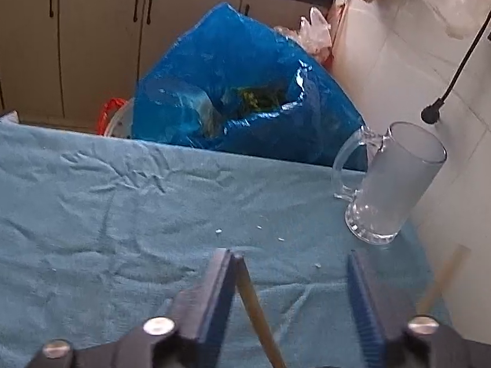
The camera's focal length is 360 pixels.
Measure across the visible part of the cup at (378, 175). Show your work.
Real size: about 16.1 cm
Opposite edges: (346, 224), (413, 124)
Apparent size = sqrt((413 - 346)^2 + (224 - 124)^2) = 120 px
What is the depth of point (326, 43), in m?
1.114
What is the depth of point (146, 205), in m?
0.403
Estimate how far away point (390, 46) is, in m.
0.843
